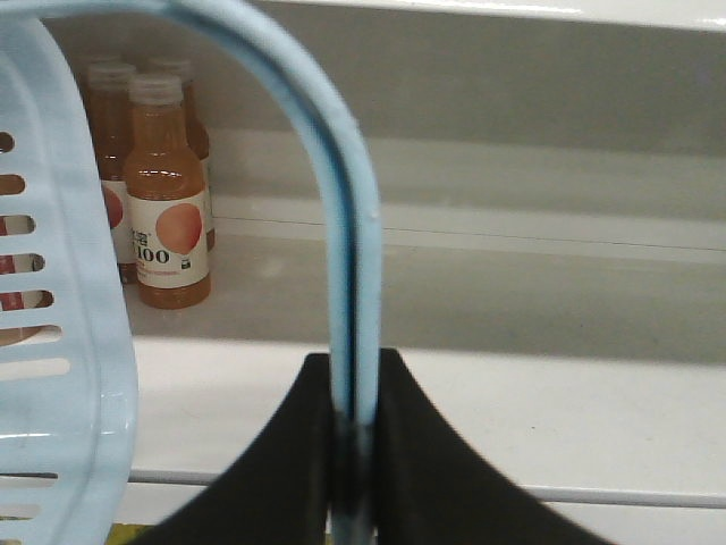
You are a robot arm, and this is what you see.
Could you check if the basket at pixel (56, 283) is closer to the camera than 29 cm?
yep

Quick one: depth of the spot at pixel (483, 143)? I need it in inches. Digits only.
23.7

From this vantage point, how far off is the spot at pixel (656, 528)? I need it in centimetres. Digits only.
35.8

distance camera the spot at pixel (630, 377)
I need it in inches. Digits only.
17.9

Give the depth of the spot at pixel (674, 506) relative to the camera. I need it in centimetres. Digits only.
35.8

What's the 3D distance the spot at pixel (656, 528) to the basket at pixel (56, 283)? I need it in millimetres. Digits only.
377

